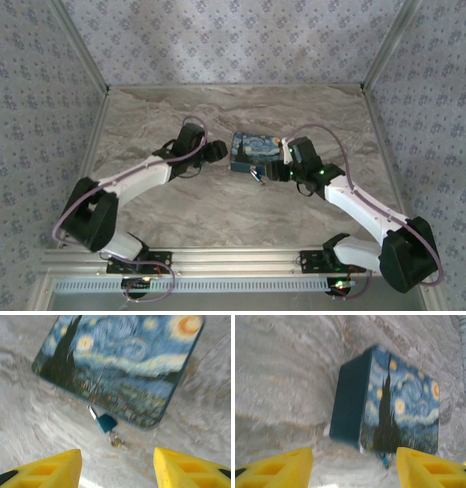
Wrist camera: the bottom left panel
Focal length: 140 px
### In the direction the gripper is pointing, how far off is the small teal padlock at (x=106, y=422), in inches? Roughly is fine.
4 inches.

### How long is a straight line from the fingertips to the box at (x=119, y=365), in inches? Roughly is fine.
About 4 inches straight-line.

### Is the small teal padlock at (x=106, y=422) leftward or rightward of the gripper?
Confirmed: left.

